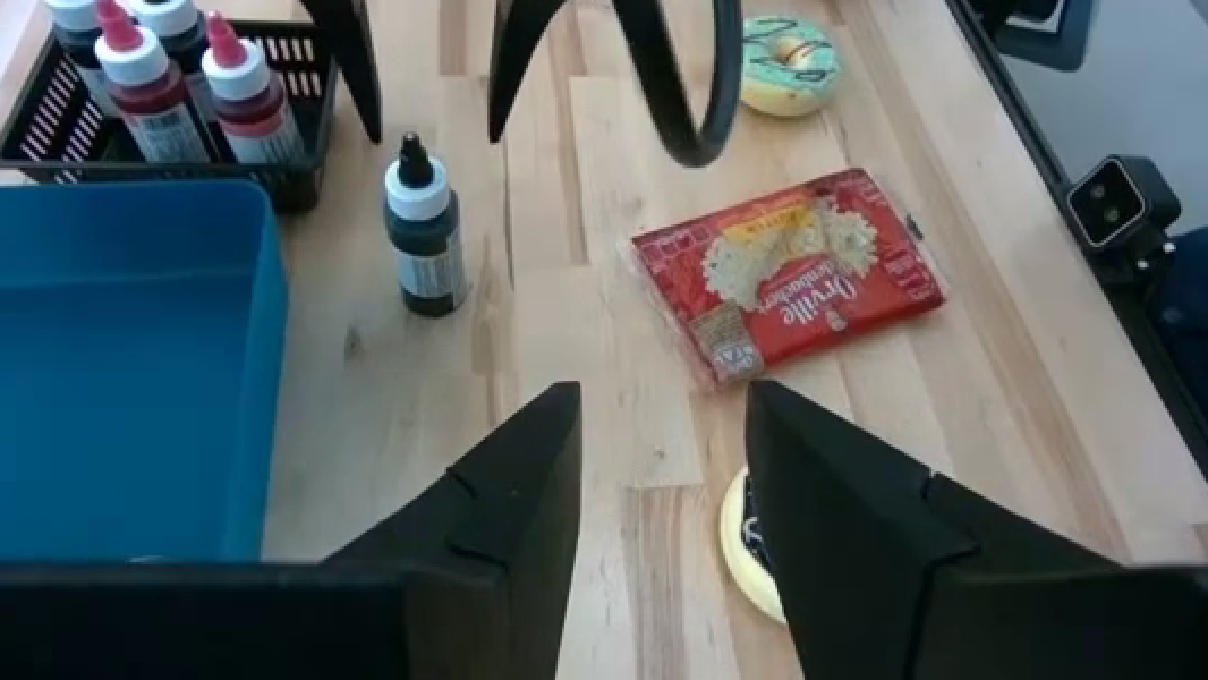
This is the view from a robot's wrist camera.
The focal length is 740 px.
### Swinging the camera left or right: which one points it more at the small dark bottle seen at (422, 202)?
left

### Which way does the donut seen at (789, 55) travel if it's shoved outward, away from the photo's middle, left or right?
right

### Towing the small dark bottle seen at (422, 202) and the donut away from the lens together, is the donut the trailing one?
no

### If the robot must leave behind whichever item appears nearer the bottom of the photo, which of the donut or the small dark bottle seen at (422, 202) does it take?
the donut

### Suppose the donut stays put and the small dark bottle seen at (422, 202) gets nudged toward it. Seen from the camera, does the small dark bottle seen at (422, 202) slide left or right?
right

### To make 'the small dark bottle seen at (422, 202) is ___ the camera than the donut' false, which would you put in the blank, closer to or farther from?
farther from

